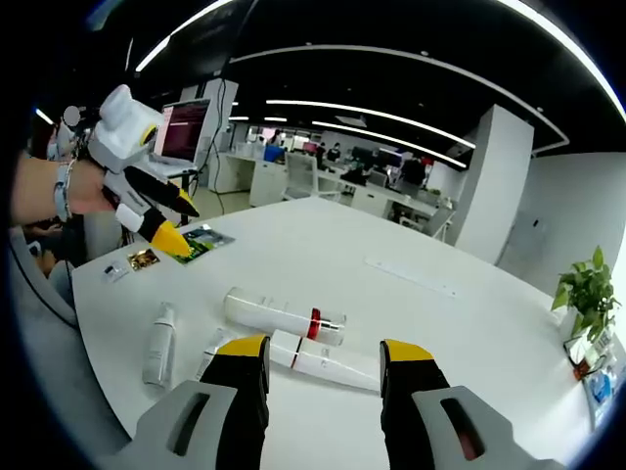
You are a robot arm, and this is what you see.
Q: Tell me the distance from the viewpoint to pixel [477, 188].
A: That's 2.09 m.
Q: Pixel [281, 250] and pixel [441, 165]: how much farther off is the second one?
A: It's 3.51 m deeper.
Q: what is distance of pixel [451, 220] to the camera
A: I'd estimate 2.72 m.
